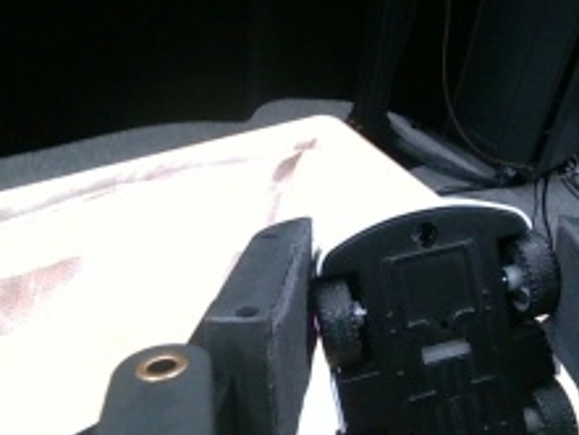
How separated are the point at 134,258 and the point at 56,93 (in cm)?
112.9

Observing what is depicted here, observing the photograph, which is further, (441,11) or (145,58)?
(441,11)

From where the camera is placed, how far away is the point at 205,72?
4.793 ft

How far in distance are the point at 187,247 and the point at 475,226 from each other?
0.234 m

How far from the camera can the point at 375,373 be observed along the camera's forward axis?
9.3 centimetres

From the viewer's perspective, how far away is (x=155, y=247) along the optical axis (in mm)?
302

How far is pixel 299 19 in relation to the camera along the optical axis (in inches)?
59.76

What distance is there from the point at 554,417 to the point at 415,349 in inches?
1.01

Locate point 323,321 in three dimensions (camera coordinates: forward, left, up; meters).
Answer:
(0.093, -0.006, -0.017)

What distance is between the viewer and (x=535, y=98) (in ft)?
4.770

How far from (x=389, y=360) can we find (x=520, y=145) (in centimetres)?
160.6

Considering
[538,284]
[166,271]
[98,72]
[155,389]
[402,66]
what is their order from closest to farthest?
[155,389], [538,284], [166,271], [98,72], [402,66]

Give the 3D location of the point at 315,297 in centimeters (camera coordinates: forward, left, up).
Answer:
(9.6, -0.5, -1.3)

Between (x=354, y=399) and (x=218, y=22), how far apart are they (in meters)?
1.413

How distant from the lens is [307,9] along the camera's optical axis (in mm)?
1513

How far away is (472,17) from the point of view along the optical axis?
1449 millimetres

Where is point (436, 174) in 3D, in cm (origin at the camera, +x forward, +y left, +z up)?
(166.5, -44.1, 13.0)

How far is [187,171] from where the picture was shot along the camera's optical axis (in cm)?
28.0

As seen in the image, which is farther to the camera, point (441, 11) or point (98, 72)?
point (441, 11)

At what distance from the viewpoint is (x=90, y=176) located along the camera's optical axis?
0.810ft

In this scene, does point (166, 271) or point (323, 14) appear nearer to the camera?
point (166, 271)

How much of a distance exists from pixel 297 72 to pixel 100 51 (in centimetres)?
52.7

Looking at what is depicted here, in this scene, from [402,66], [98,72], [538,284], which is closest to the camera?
[538,284]
